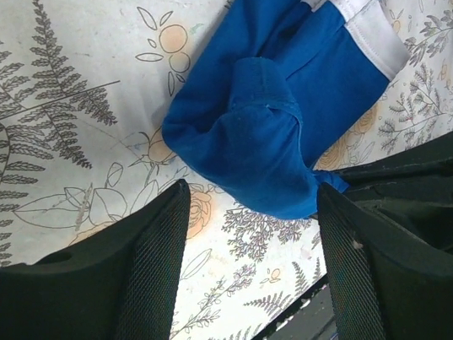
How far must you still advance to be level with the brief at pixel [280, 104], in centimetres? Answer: 1.5 cm.
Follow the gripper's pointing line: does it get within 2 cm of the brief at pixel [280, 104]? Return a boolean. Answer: False
